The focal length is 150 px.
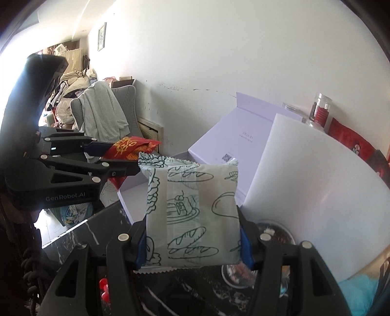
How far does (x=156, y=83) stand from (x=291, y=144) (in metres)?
0.859

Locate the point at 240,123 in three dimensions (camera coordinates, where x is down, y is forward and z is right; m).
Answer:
(-0.130, 0.411, 0.137)

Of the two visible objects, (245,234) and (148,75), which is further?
(148,75)

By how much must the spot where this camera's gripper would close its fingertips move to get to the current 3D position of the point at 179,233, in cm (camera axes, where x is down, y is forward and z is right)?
(0.2, -4.7, -0.9)

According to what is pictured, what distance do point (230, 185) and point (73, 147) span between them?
174 mm

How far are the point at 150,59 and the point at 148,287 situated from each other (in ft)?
3.473

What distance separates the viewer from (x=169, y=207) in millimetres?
89

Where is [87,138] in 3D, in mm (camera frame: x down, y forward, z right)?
(-36, 144, -127)

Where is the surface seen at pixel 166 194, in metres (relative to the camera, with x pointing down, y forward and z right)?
(0.016, 0.093, -0.017)

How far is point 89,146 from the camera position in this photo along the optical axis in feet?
0.479

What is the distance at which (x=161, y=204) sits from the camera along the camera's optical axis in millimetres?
90

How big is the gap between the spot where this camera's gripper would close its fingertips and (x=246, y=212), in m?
0.206

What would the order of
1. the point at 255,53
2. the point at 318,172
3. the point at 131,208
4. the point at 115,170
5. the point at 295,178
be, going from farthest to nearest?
the point at 255,53, the point at 131,208, the point at 295,178, the point at 318,172, the point at 115,170

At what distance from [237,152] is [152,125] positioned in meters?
0.765

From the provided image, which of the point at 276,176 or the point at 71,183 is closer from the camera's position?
the point at 71,183

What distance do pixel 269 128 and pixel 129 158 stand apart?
0.365m

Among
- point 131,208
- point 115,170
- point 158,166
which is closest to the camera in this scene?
point 158,166

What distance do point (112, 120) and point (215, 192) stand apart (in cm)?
88.3

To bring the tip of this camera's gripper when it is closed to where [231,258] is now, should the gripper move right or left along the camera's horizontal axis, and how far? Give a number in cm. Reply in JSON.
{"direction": "right", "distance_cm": 2.2}

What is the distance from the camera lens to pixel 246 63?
429 millimetres

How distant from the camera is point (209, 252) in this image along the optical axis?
0.080 metres

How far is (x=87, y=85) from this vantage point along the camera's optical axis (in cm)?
150.0

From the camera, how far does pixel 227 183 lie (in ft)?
0.328

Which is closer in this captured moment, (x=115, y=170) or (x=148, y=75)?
(x=115, y=170)

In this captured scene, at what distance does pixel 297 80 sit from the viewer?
1.104ft

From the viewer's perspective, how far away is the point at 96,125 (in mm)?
688

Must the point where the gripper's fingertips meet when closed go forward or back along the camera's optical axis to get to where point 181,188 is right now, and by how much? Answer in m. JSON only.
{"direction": "back", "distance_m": 0.034}
